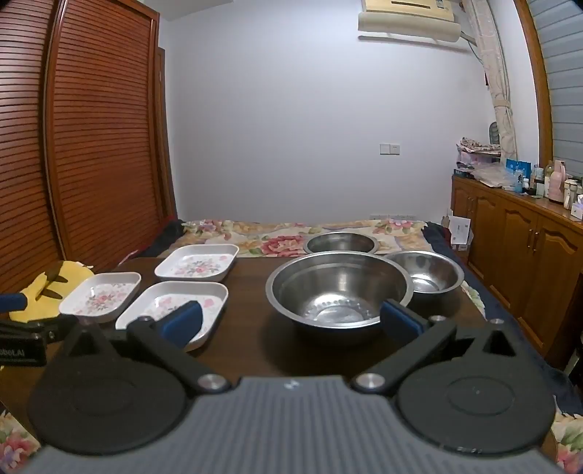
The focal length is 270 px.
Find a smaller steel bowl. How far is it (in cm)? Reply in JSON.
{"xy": [343, 241], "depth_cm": 51.4}
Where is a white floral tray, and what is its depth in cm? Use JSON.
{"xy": [104, 295], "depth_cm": 40.4}
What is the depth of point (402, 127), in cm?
202.9
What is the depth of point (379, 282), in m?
0.357
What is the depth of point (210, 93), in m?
2.131
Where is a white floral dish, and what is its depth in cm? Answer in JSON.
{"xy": [164, 296], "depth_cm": 39.1}
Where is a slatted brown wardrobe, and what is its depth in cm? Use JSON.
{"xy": [86, 188], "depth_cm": 84.4}
